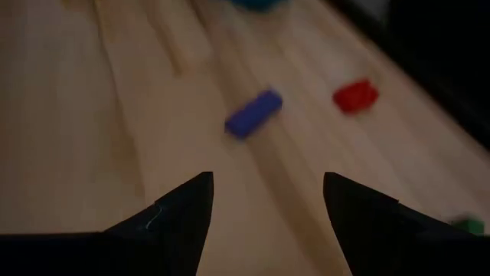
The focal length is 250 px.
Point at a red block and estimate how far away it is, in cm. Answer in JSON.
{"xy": [356, 96], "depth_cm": 30.2}
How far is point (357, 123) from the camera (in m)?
0.304
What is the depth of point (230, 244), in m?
0.216
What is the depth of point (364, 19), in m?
0.409
